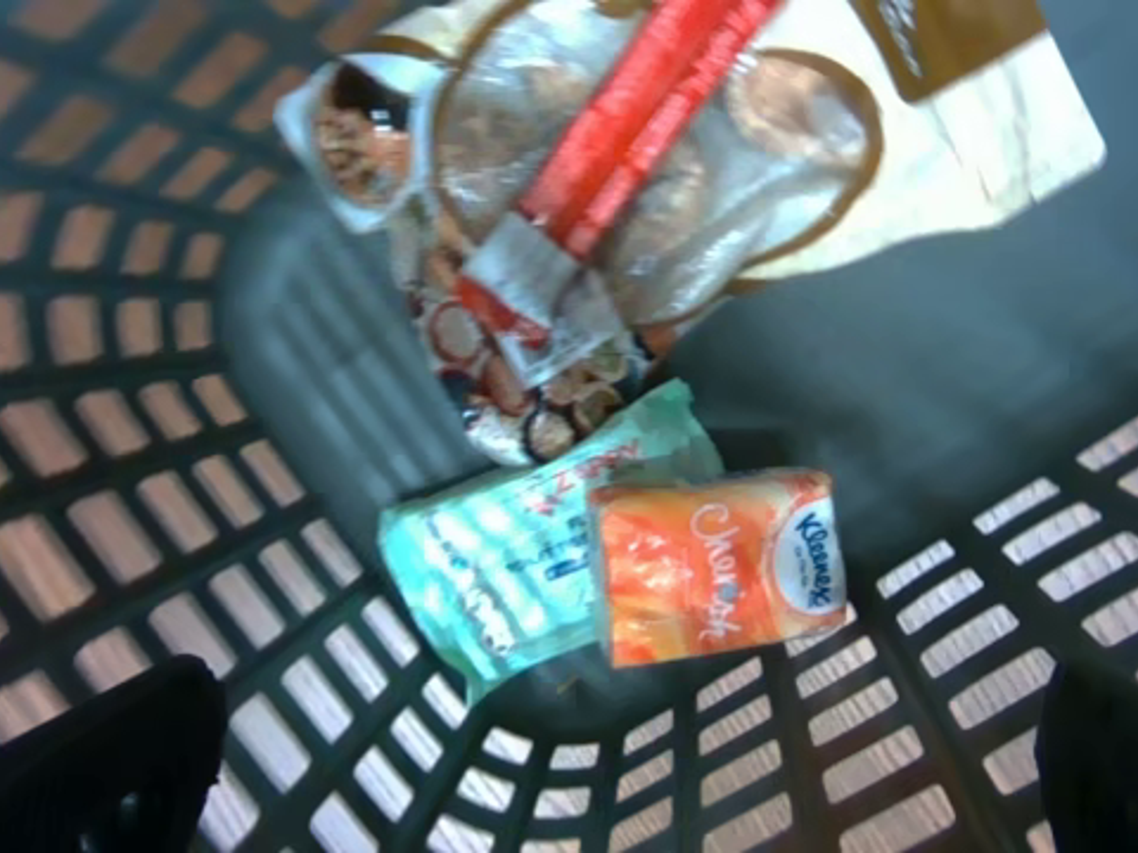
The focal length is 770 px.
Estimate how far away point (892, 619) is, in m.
0.230
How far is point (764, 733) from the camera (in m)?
0.223
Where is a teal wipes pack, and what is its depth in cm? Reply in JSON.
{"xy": [484, 543], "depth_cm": 26.6}
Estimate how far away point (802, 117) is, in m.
0.228
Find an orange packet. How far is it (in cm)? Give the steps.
Position in the image: (721, 567)
Endpoints: (601, 578), (839, 555)
Size in the image = √((839 - 601)² + (578 - 555)²) = 239 px
Physical size ≈ 7.4 cm
Distance = focal length · physical size / size in the image = 770 · 7.4 / 239 = 23.8 cm
